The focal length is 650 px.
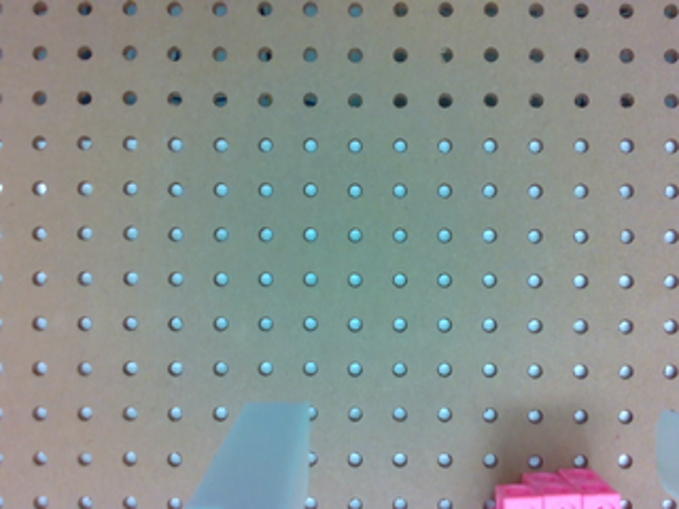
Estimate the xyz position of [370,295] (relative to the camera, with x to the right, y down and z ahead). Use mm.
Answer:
(16, 24, 362)

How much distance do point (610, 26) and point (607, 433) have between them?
0.225 metres

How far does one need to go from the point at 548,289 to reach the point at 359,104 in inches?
5.80

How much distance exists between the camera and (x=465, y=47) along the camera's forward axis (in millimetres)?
362

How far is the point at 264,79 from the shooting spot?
36.2 centimetres

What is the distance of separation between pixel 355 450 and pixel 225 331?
0.319ft

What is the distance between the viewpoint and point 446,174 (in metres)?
0.362

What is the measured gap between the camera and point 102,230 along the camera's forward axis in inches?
14.24

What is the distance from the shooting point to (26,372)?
362 mm

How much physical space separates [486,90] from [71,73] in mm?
230

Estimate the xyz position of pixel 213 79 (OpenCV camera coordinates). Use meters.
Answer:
(-0.071, -0.096, 0.362)

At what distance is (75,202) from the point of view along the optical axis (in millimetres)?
362

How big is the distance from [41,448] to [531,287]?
0.285m

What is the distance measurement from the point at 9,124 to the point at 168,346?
5.94 inches

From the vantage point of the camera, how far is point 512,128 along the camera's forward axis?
1.188 ft

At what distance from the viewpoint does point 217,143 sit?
0.363m

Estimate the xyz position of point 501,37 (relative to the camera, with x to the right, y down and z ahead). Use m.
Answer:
(0.089, -0.119, 0.362)

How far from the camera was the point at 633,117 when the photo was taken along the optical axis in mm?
362
